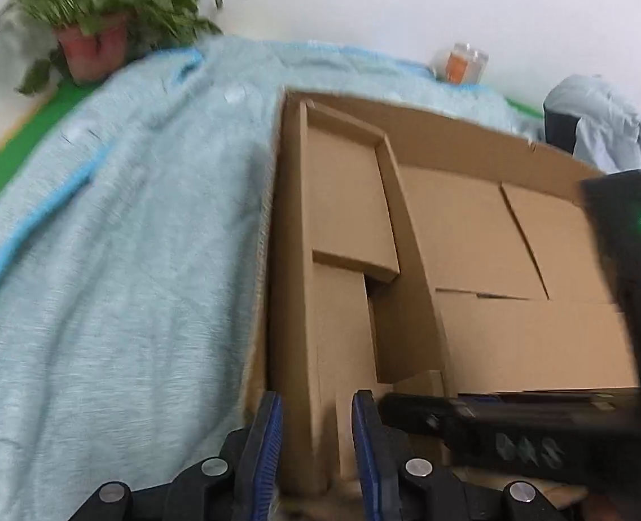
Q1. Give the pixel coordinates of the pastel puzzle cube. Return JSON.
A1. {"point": null}

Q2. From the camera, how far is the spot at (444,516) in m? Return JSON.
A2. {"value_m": 0.055}

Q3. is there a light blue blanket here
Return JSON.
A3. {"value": true}

